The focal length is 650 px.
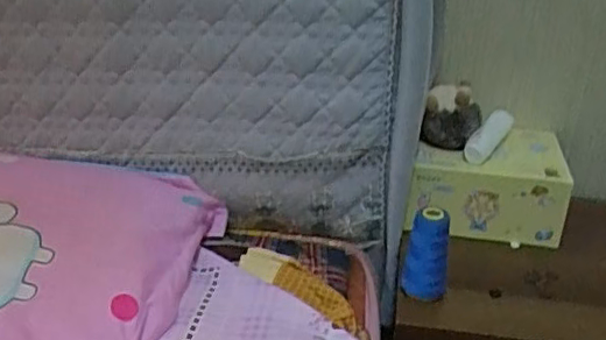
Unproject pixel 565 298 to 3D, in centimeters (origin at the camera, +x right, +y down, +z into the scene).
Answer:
(30.7, 15.0, 76.0)

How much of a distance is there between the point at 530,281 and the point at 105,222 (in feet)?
1.721

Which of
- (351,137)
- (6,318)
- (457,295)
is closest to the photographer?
(6,318)

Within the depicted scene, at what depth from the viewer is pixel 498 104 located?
0.929 metres

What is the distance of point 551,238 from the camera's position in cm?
83.8

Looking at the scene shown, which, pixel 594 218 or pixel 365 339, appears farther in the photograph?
pixel 594 218

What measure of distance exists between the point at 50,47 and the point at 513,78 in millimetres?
630

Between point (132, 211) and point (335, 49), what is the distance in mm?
328

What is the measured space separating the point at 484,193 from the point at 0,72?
647 millimetres

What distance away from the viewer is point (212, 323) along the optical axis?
0.728 m

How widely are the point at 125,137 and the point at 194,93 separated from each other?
11.3 centimetres

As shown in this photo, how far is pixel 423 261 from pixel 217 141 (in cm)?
31.7

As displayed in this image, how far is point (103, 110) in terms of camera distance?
2.833ft

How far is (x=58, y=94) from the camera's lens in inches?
33.60

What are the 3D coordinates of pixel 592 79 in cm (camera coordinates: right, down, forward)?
(42.4, -13.2, 94.9)

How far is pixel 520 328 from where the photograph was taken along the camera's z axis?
2.345 ft

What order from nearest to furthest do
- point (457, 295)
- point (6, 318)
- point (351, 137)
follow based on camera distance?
point (6, 318), point (457, 295), point (351, 137)

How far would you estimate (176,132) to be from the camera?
2.905 feet

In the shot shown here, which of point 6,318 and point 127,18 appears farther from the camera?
point 127,18

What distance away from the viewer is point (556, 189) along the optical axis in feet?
2.680

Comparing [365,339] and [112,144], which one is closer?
[365,339]

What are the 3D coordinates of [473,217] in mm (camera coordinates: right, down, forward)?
(222, 61, 845)

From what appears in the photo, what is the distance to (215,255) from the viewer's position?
81.9 centimetres
